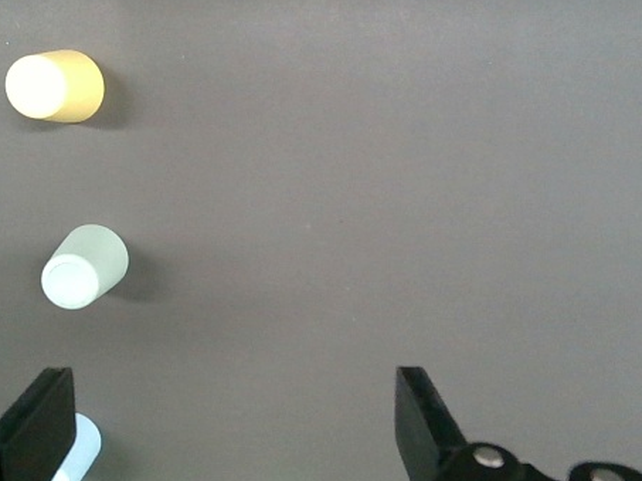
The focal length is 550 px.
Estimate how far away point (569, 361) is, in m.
0.645
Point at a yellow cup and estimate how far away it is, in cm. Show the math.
Pixel: (55, 85)
Opposite edges: (55, 51), (55, 121)
Size in pixels = 121 − 51 = 70 px
Real size ≈ 6.5 cm
Depth = focal length × real size / size in pixels = 550 × 6.5 / 70 = 51.1 cm
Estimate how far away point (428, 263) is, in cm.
62.0
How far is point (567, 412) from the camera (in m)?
0.657
